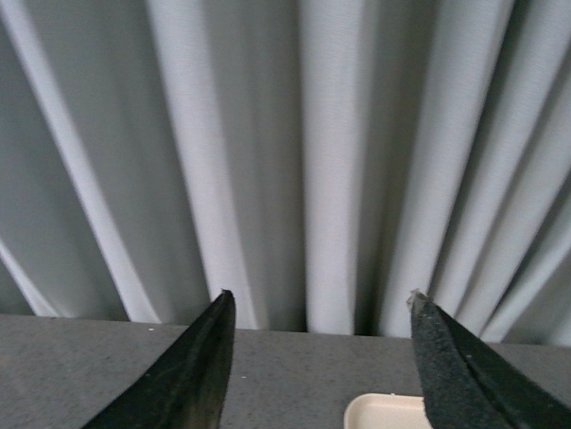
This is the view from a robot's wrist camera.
Guess how far point (278, 302) is from the lens. [cm]
53.3cm
Please give distance of point (315, 305) from point (278, 302). [cm]
6.0cm
Point (545, 50) — depth, in cm?
28.9cm
Which of point (193, 389) and point (313, 184) is at the front, depth-wise?
Point (193, 389)
Camera distance of point (566, 303), in cm?
47.7cm
how far apart point (313, 184) and point (545, 50)
[cm]
22.1cm
distance from camera to point (273, 321), in cm?
54.3cm
